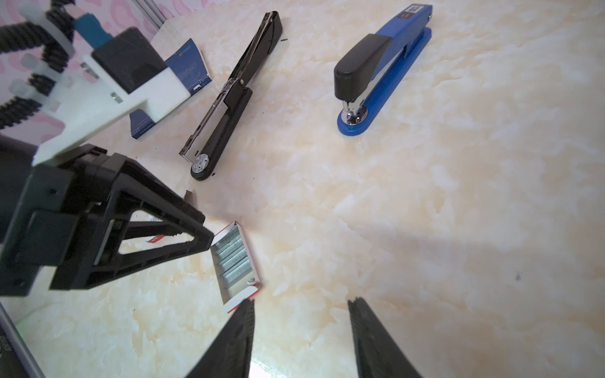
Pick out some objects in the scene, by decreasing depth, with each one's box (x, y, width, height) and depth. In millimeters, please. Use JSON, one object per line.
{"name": "black long stapler", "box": [180, 11, 102, 169], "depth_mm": 305}
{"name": "box of staples", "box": [210, 222, 50, 91], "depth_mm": 220}
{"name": "blue stapler", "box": [334, 4, 99, 132], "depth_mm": 192}

